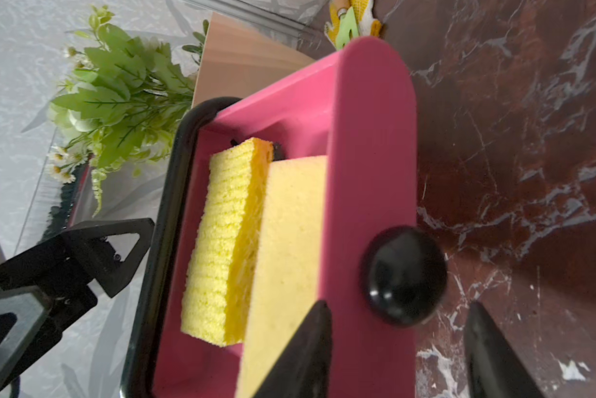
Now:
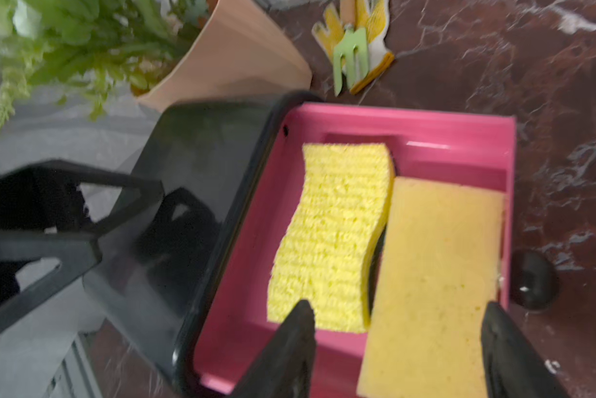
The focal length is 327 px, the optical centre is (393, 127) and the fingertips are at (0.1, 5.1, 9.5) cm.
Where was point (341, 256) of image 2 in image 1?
[220, 264]
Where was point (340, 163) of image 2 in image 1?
[228, 167]
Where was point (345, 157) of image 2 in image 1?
[232, 159]
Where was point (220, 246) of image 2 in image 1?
[150, 271]
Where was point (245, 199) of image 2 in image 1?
[167, 222]
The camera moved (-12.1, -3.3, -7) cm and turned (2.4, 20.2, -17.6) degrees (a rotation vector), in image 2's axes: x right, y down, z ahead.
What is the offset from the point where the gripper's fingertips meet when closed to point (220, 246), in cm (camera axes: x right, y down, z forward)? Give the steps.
In image 1: (150, 271)
Lens distortion: small
Corrected for the turn = (150, 271) rotated by (-2.4, -20.2, 17.6) degrees = (-180, 218)
Parallax in x = -180 - 220 = -400 px
Pixels from centre = -180 - 393 = -573 px
Depth = (focal length · move right - pixels from centre · move ahead) / parallax = (327 · (-12.1) - (-573) · (-7)) / (-400) = (-3956.7 - 4011) / (-400) = -7967.7 / (-400) = 19.9 cm
Right of the camera ≈ -10.6 cm
Down from the camera ≈ 6.7 cm
From the fingertips = (right, down, depth) - fingertips = (-10.6, 6.7, 19.9) - (0.1, 5.1, 9.5) = (-10.7, 1.6, 10.4) cm
Between the fingers? no
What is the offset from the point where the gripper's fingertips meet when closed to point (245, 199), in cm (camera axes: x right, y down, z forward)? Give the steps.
In image 1: (167, 222)
Lens distortion: small
Corrected for the turn = (167, 222) rotated by (-2.4, -20.2, 17.6) degrees = (-110, 153)
Parallax in x = -110 - 245 = -355 px
Pixels from centre = -110 - 393 = -503 px
Depth = (focal length · move right - pixels from centre · move ahead) / parallax = (327 · (-12.1) - (-503) · (-7)) / (-355) = (-3956.7 - 3521) / (-355) = -7477.7 / (-355) = 21.1 cm
Right of the camera ≈ -9.6 cm
Down from the camera ≈ 4.3 cm
From the fingertips = (right, down, depth) - fingertips = (-9.6, 4.3, 21.1) - (0.1, 5.1, 9.5) = (-9.7, -0.8, 11.6) cm
Between the fingers? no
